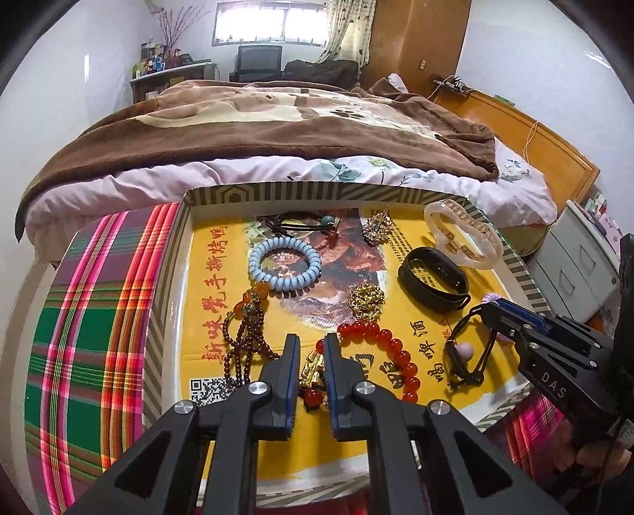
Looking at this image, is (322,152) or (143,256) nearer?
(143,256)

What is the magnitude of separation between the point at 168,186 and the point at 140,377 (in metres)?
0.358

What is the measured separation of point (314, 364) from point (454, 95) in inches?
85.24

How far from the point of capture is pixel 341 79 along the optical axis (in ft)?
5.448

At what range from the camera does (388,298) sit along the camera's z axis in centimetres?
18.0

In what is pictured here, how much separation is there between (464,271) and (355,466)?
20.5cm

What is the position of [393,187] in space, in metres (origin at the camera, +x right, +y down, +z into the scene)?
(0.085, -0.096, 0.238)

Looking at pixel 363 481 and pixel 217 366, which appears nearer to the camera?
pixel 363 481

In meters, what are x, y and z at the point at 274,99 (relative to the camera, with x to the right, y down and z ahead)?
(-0.152, -0.680, 0.743)

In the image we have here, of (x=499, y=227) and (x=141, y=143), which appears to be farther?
(x=499, y=227)

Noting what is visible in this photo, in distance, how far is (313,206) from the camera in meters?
0.236

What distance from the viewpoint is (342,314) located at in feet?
0.542

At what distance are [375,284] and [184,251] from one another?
0.515 ft

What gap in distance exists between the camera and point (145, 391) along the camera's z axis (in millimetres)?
86

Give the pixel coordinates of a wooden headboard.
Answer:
(523, 132)

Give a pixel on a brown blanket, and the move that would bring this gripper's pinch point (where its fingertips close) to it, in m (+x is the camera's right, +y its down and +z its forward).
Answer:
(253,126), offset (-0.156, -0.425, 0.402)

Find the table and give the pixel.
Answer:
[79,317]

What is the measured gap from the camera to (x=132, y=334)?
13.4 cm

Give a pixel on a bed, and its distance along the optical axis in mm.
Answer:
(277, 166), 402 mm

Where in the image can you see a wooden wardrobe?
[419,40]

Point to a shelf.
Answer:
[155, 87]

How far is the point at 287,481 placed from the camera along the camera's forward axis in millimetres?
94

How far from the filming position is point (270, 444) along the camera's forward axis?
108 mm
